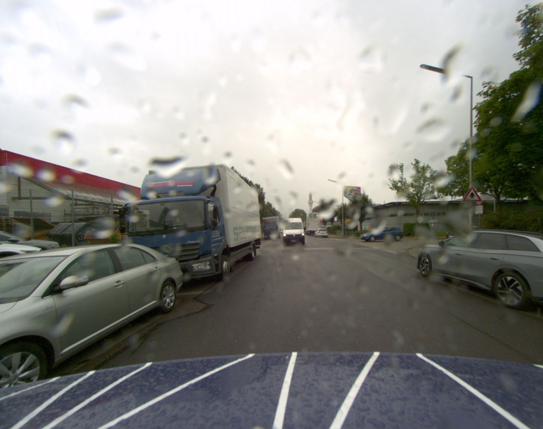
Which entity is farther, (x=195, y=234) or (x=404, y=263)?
(x=404, y=263)

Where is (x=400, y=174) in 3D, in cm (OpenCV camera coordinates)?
(1586, -488, 2853)

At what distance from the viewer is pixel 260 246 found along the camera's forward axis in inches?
595

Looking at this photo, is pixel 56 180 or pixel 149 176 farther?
pixel 56 180

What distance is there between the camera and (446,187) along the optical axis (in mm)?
18484

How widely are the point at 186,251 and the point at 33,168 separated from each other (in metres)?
30.7

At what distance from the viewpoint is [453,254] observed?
6005 mm

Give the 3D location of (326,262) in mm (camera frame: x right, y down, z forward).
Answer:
(2720, 2346, 11507)

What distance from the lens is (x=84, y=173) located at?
3364 centimetres

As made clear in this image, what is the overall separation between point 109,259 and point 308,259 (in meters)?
9.85

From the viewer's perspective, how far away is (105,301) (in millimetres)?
3495

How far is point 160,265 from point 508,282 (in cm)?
710

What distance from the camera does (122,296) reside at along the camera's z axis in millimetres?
3775

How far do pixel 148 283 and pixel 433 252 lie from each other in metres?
7.46

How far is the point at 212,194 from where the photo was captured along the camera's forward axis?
804 cm

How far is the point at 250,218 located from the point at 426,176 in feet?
83.8

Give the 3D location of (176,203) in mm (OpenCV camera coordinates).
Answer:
(-2456, -262, 6698)

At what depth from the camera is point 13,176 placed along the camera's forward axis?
25.6 metres

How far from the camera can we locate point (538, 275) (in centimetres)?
372

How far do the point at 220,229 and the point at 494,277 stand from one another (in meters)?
7.09

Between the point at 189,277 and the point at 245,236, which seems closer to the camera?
the point at 189,277

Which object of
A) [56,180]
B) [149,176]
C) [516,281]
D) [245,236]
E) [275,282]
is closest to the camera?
[516,281]

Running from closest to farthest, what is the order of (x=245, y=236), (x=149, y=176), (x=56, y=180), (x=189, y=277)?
(x=189, y=277), (x=149, y=176), (x=245, y=236), (x=56, y=180)
